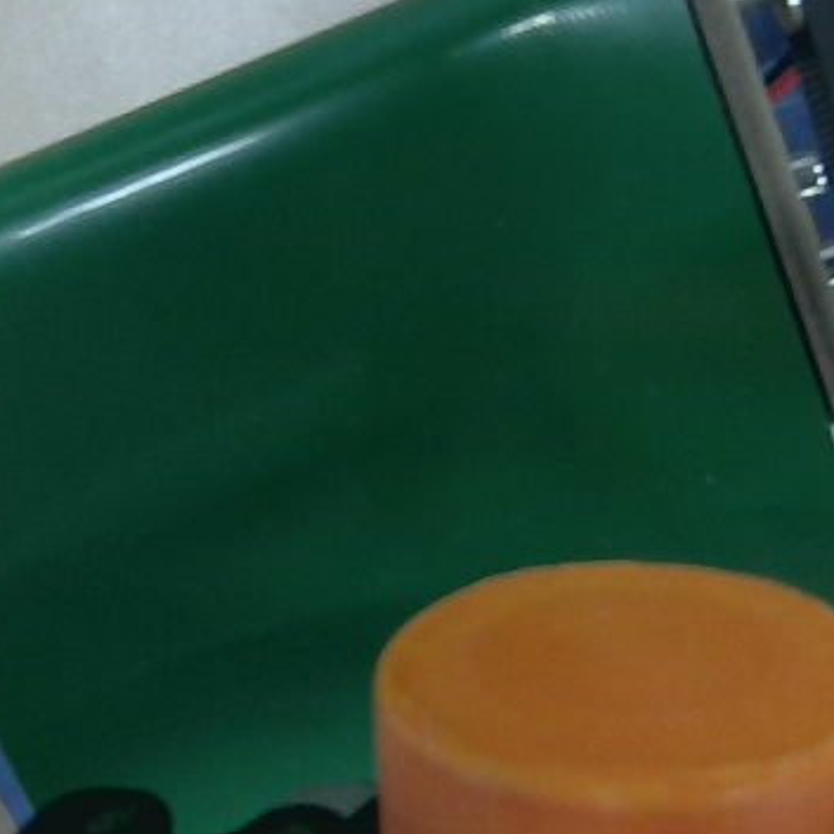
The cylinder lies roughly 5 centimeters from the fingertips.
